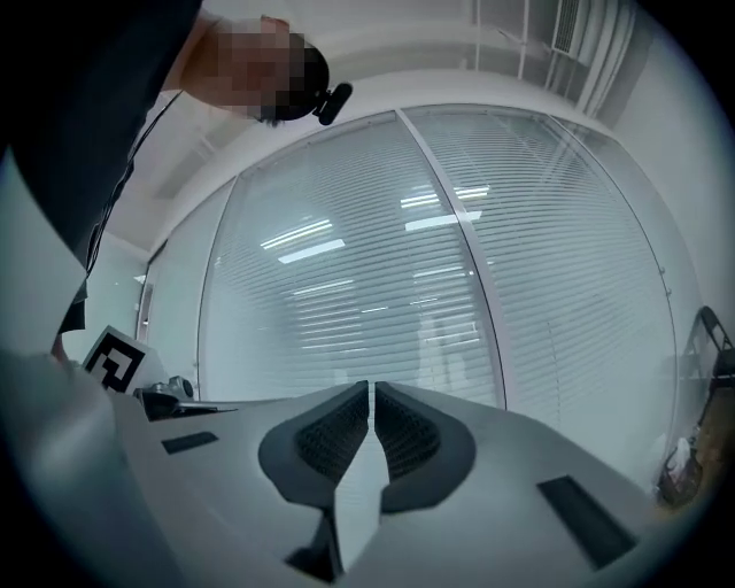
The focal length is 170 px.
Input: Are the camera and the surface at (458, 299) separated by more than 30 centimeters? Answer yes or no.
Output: yes
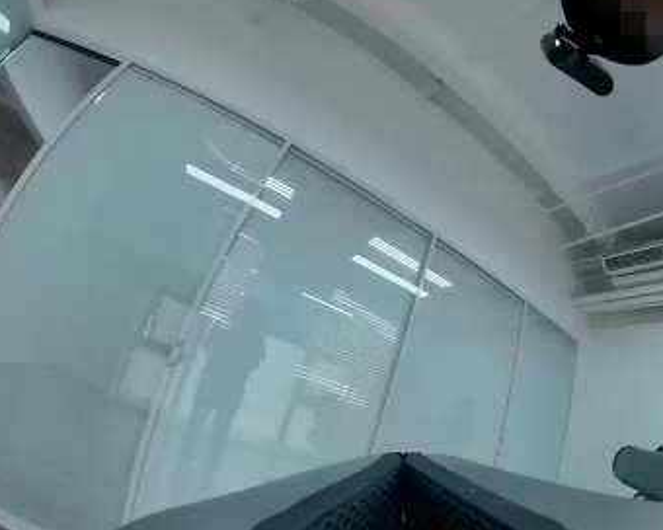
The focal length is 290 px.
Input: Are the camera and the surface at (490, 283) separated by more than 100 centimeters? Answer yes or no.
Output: yes
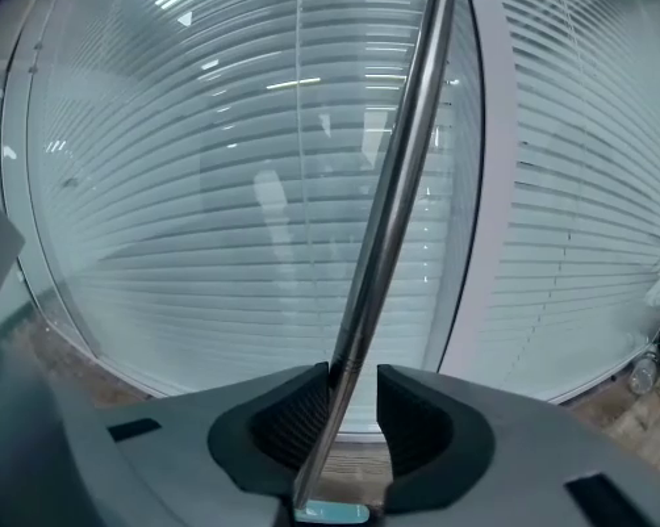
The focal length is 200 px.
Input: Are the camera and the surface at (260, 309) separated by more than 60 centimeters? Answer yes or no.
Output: no
